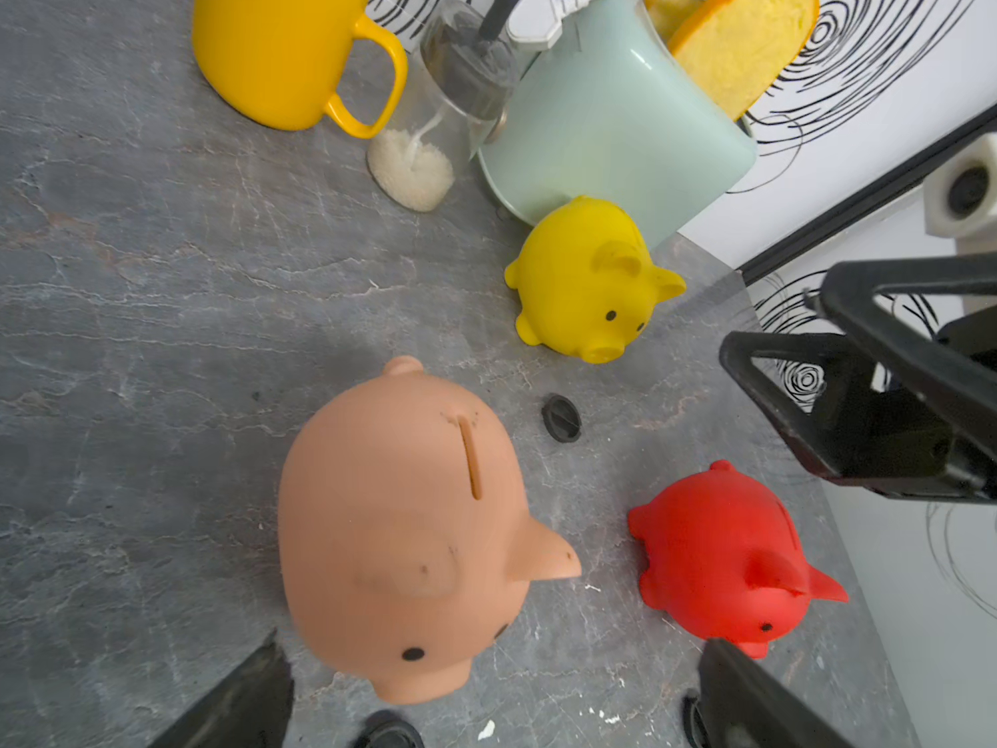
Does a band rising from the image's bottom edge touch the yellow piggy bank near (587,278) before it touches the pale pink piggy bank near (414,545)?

no

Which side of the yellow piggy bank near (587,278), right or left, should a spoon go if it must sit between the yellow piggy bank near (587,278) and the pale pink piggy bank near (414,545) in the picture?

left

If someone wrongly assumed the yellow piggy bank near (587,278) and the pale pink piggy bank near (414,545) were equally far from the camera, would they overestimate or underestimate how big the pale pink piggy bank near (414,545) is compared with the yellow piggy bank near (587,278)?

overestimate

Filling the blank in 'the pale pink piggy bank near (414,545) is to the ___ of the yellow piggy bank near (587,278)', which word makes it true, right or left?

left

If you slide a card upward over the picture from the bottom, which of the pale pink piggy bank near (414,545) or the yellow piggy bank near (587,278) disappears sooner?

the pale pink piggy bank

